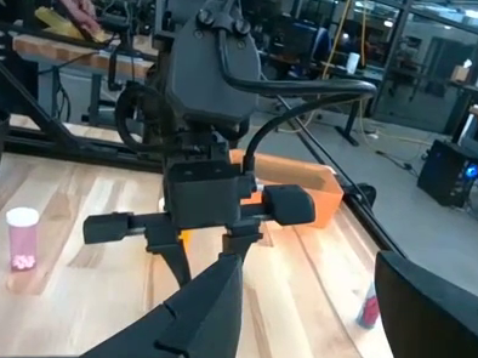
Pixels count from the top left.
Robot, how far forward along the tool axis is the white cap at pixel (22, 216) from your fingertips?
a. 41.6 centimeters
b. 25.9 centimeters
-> b.
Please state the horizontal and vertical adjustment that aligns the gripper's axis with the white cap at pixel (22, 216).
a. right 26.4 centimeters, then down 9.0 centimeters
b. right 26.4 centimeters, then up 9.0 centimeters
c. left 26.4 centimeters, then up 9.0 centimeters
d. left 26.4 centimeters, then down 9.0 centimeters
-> d.
